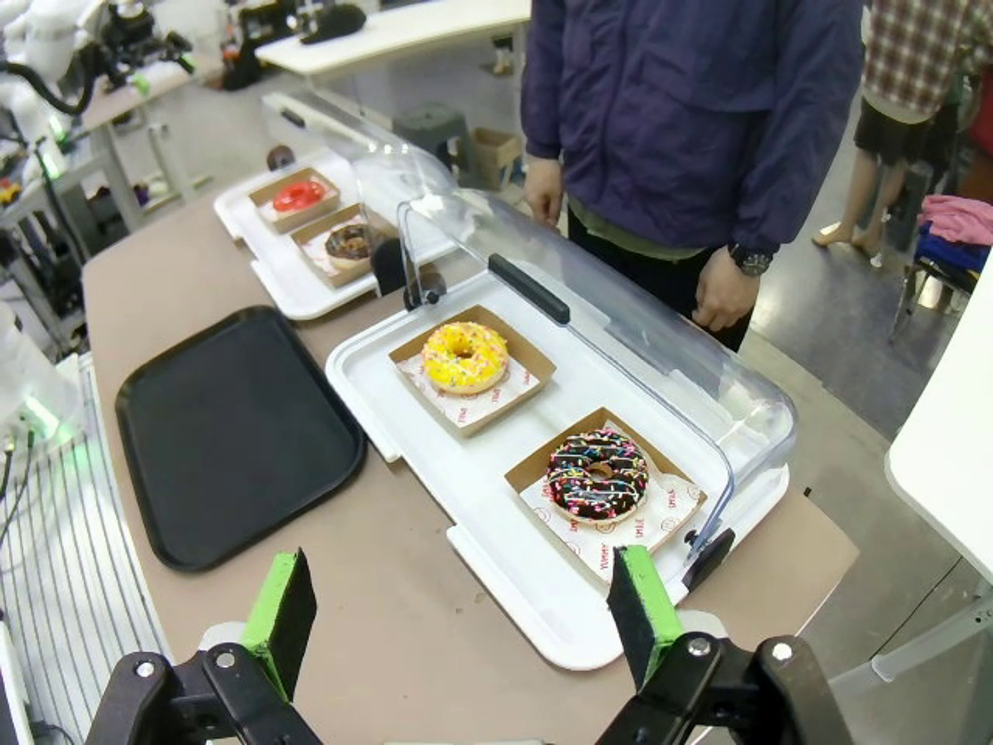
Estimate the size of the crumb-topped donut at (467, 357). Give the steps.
Actual size ≈ 9.2 cm
Opposite edges: (422, 358), (508, 358)
Size in the image = 508 − 422 = 86 px
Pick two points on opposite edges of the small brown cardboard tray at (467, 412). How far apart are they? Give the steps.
Actual size ≈ 13.1 cm
Opposite edges: (423, 399), (520, 335)
Size in the image = √((520 − 423)² + (399 − 335)²) = 116 px
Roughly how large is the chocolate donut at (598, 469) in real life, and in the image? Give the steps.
Actual size ≈ 9.1 cm
Opposite edges: (546, 475), (647, 475)
Size in the image = 647 − 546 = 101 px
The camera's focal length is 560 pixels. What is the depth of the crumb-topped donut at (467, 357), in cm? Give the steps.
Depth = focal length × actual size ÷ size in the image = 560 × 9.2 ÷ 86 = 59.9 cm
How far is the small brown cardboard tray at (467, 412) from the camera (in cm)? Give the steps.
Depth = focal length × actual size ÷ size in the image = 560 × 13.1 ÷ 116 = 63.2 cm
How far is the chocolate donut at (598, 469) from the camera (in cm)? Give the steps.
Depth = focal length × actual size ÷ size in the image = 560 × 9.1 ÷ 101 = 50.5 cm
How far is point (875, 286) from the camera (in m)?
1.923
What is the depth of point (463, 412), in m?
0.588
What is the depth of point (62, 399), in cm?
78.8
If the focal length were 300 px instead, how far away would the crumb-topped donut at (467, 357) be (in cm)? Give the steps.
Depth = focal length × actual size ÷ size in the image = 300 × 9.2 ÷ 86 = 32.1 cm
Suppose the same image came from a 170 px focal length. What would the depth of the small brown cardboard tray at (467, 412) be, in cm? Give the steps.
Depth = focal length × actual size ÷ size in the image = 170 × 13.1 ÷ 116 = 19.2 cm
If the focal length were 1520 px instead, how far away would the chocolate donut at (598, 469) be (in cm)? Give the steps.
Depth = focal length × actual size ÷ size in the image = 1520 × 9.1 ÷ 101 = 137.0 cm
